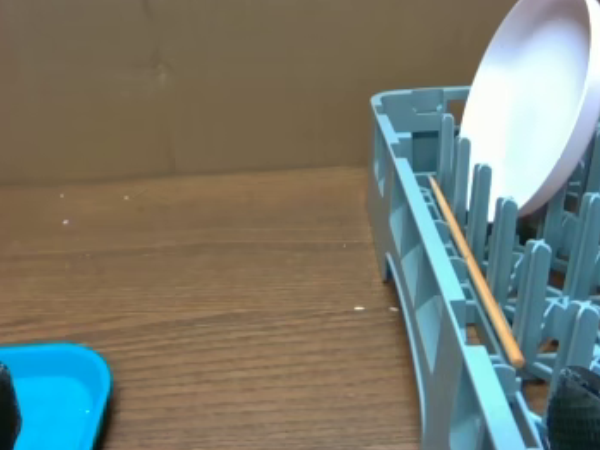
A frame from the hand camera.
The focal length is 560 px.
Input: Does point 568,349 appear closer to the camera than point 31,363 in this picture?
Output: Yes.
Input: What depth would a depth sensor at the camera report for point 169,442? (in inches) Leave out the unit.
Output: 12.6
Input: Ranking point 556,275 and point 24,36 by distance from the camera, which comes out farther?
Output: point 24,36
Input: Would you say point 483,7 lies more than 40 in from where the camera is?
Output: No.
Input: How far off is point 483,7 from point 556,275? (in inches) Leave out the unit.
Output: 11.3
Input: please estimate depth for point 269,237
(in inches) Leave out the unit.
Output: 20.0
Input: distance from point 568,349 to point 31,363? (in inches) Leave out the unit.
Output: 12.6
